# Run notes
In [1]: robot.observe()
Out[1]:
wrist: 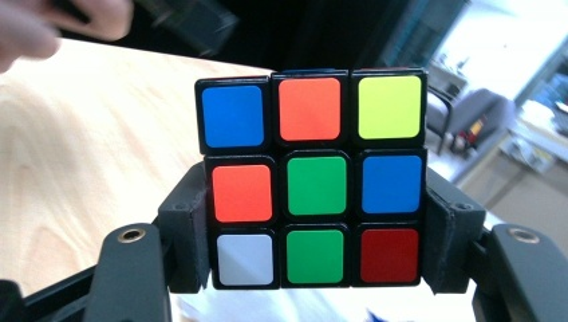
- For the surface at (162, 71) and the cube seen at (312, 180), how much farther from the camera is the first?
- 336 millimeters.
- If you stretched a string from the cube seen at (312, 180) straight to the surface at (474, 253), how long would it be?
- 42 millimeters.
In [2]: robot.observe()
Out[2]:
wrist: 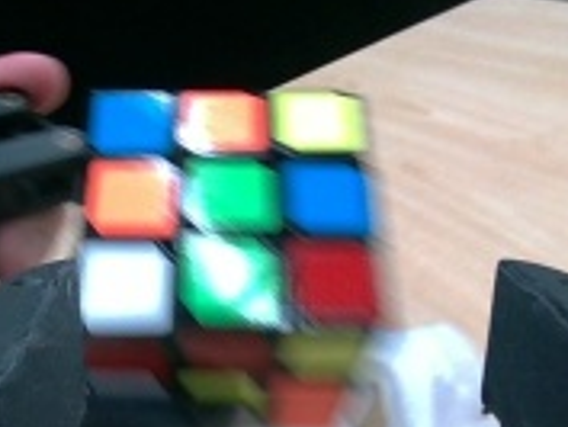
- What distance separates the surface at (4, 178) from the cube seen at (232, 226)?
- 72 millimeters.
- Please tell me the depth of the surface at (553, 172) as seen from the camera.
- 368 millimeters.
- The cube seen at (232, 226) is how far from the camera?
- 130 millimeters.
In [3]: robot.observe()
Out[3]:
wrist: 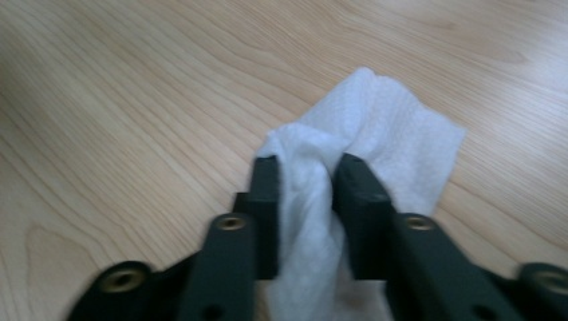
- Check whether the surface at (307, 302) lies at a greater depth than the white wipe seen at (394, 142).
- No.
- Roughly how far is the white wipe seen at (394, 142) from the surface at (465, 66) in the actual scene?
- 84 millimeters.
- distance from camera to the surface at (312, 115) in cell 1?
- 74 millimeters.
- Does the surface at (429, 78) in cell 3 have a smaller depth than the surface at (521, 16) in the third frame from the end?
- Yes.
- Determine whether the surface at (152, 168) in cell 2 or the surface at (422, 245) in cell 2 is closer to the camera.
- The surface at (152, 168) in cell 2.
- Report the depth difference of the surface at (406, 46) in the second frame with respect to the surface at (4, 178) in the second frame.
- 382 millimeters.
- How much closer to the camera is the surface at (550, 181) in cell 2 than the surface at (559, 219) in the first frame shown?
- 804 millimeters.
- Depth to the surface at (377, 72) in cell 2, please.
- 519 millimeters.
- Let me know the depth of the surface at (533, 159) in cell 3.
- 124 millimeters.
